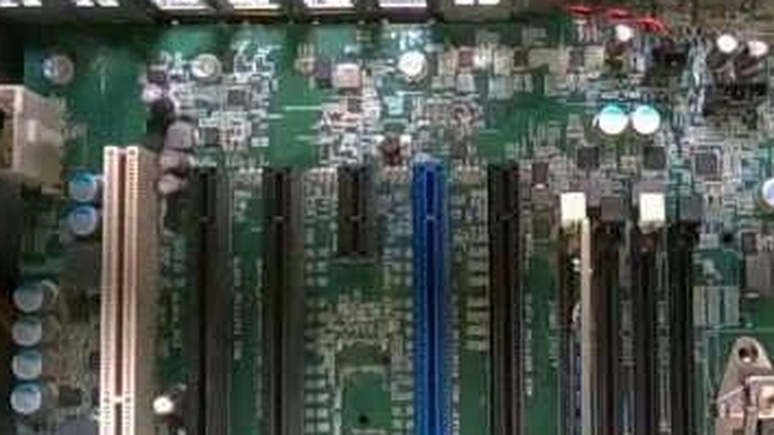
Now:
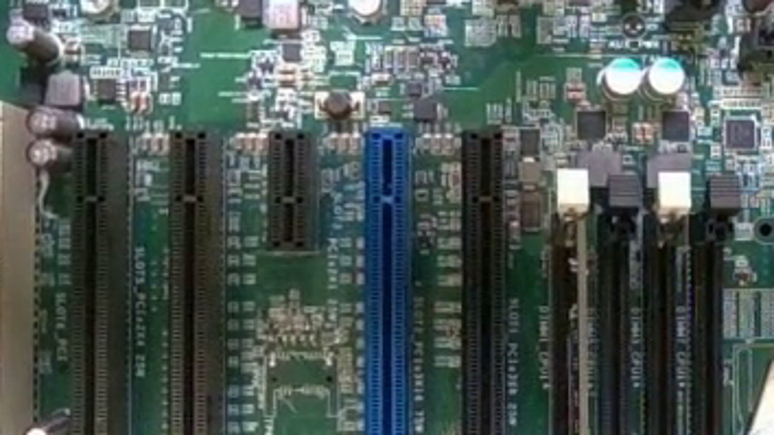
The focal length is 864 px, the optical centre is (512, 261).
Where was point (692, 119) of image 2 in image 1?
[667, 152]
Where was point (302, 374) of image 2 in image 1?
[363, 356]
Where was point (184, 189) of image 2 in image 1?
[274, 211]
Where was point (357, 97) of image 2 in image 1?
[405, 139]
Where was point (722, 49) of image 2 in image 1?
[690, 97]
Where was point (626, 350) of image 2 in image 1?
[618, 335]
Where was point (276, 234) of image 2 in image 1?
[345, 245]
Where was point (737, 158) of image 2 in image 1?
[704, 183]
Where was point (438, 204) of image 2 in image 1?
[469, 221]
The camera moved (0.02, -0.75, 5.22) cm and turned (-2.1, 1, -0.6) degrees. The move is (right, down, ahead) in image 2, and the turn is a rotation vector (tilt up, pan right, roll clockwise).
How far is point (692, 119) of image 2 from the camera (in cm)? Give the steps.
Same point in image 1: (667, 152)
Lens distortion: small
Without the rotation = (667, 152) rotated by (2.1, -1, 0.6) degrees = (654, 122)
Shift in x = 654 - 692 = -38 px
Pixels from centre = 654 - 512 = 142 px
Depth = (focal length * move right - pixels from centre * move ahead) / shift = (864 * 0.02 - 142 * 5.22) / (-38) = (17.28 - 741.24) / (-38) = -723.96 / (-38) = 19.1 cm
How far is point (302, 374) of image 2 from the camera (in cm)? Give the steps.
Same point in image 1: (363, 356)
Lens distortion: small
Without the rotation = (363, 356) rotated by (2.1, -1, 0.6) degrees = (347, 323)
Shift in y = 323 - 374 = -51 px
Pixels from centre = 323 - 261 = 62 px
Depth = (focal length * move down - pixels from centre * move ahead) / shift = (864 * (-0.75) - 62 * 5.22) / (-51) = (-648 - 323.64) / (-51) = -971.64 / (-51) = 19.1 cm
